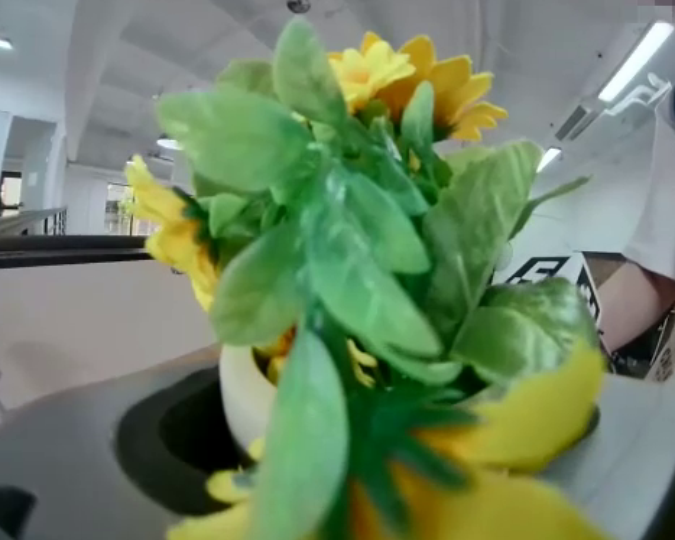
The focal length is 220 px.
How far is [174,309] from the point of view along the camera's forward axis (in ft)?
1.423

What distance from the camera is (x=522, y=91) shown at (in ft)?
6.044

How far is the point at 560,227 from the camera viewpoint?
11.104 feet

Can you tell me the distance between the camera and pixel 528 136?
8.603ft

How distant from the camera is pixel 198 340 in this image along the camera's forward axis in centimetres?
49.8

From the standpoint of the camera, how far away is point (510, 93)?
1965mm

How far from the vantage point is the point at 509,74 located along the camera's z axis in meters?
1.685

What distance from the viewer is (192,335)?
48.2 centimetres
